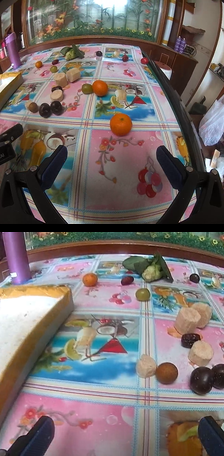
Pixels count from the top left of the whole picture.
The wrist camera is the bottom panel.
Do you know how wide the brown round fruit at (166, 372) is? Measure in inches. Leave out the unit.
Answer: 0.9
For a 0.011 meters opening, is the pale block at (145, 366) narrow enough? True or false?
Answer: false
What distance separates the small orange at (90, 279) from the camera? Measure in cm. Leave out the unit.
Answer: 32.3
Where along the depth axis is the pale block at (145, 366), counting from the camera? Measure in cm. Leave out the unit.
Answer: 17.2
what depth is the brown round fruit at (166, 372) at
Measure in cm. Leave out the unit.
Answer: 16.5
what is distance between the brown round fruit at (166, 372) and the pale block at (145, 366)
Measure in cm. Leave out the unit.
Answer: 2.2
